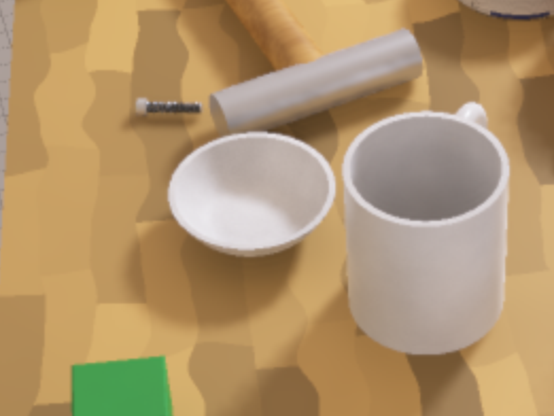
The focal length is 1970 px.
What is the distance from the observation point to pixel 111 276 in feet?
3.110

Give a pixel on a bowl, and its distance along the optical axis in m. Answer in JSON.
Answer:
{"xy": [251, 194], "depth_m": 0.977}

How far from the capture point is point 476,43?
3.466ft

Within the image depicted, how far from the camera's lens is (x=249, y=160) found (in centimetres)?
98.2

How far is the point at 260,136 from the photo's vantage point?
978 mm

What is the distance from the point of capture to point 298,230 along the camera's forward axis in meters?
0.955

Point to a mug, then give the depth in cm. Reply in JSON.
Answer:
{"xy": [427, 262], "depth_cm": 85.8}

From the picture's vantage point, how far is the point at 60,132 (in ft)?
3.358

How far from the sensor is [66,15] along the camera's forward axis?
3.581 feet

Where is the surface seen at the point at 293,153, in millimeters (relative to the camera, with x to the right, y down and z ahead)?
(8, -27, 975)

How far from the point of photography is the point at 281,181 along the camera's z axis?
979 mm
